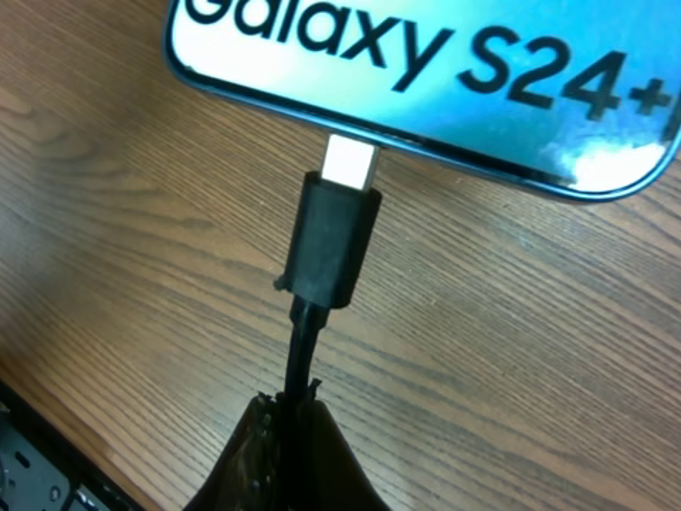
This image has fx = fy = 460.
The distance from the camera to the table at (36, 213) is 337 millimeters.
The range from the camera to the surface at (57, 366) is 335 millimeters.
In this image, the depth of the charger at (329, 233) is roughly 78 millimeters.
Measured from the camera, the phone at (419, 71) is 65 millimeters away.
The distance between the lens and the surface at (646, 450) is 246 millimeters.
In camera coordinates, the surface at (153, 305) has a depth of 313 millimeters.
